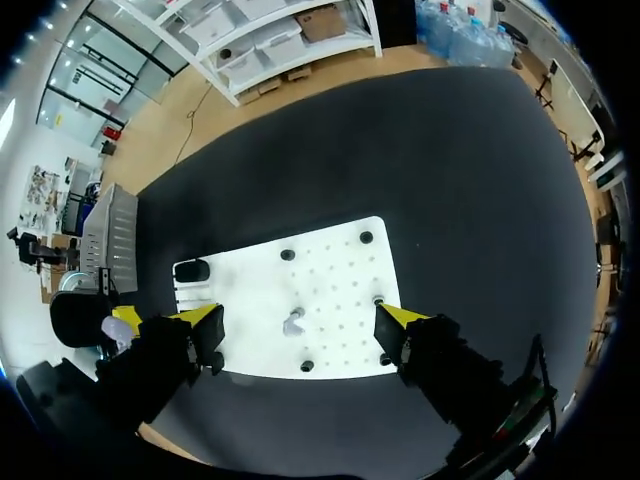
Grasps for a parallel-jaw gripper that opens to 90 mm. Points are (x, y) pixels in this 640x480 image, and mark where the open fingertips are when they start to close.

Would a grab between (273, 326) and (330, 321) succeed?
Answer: Yes

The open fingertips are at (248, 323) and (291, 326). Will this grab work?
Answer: No

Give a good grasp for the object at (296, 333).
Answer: [[282, 318], [318, 320]]

